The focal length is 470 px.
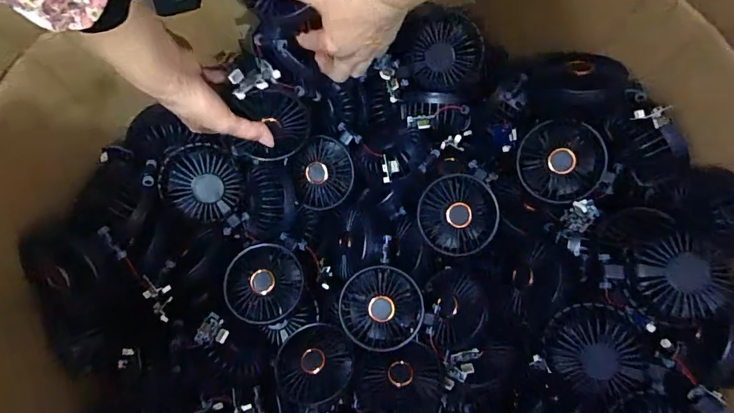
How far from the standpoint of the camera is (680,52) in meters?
0.418

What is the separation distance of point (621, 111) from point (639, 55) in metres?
0.054

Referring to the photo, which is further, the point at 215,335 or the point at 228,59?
the point at 228,59

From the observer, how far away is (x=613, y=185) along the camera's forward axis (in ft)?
1.631

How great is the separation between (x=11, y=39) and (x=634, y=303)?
1.846 ft

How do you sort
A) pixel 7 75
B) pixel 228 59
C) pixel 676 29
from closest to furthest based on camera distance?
pixel 7 75 → pixel 676 29 → pixel 228 59

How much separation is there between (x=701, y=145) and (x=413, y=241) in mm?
301

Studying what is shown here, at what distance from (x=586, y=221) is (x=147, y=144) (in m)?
0.462

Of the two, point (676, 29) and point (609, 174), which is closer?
point (676, 29)

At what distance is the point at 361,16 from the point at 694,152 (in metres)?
0.345

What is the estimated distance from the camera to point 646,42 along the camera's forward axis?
43.3 cm

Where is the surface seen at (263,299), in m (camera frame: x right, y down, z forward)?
(-0.116, 0.105, 0.526)

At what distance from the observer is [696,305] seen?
441 millimetres

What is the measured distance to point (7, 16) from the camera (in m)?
0.342

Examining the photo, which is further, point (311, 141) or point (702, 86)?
point (311, 141)

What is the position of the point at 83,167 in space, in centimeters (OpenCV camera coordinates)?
(-28.5, -3.9, 47.1)

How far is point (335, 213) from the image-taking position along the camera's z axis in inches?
23.97

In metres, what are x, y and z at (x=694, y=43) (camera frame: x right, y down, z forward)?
(0.282, -0.140, 0.403)

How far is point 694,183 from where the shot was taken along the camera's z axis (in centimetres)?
45.4

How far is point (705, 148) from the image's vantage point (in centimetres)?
44.4

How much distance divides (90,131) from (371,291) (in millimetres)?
332

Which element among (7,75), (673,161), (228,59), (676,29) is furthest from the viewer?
(228,59)

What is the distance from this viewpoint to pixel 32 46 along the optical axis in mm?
371
